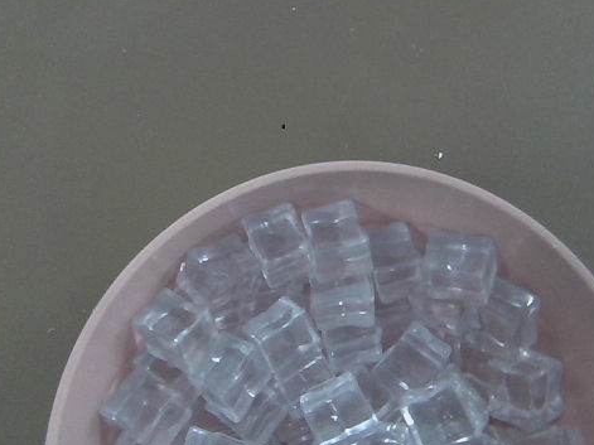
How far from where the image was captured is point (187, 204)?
294 millimetres

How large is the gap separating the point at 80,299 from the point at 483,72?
0.238 meters

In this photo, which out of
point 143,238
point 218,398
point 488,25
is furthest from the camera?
point 488,25

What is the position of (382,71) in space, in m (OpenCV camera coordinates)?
(0.045, -0.080, 0.310)

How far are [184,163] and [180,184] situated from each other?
0.44 inches

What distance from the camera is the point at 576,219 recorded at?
1.006 ft

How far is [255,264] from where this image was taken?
23.0cm

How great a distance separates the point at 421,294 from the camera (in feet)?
0.791

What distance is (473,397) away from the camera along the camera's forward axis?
0.773 ft

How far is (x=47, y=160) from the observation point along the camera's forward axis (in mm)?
292

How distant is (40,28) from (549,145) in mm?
273

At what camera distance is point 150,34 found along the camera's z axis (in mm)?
304

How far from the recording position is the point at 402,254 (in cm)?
24.0

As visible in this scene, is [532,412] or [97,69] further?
[97,69]

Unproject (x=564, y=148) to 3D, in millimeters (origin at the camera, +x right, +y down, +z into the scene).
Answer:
(139, -39, 311)

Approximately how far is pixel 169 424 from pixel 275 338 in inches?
2.03

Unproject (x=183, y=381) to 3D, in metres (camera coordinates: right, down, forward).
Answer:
(-0.044, 0.061, 0.224)

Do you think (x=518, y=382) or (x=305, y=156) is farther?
(x=305, y=156)

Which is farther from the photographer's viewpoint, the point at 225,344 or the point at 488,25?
the point at 488,25

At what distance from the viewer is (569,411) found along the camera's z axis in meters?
0.232

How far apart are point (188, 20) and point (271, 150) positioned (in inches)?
3.26

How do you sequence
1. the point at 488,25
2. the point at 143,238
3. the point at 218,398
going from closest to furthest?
1. the point at 218,398
2. the point at 143,238
3. the point at 488,25

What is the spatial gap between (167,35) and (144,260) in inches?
6.15
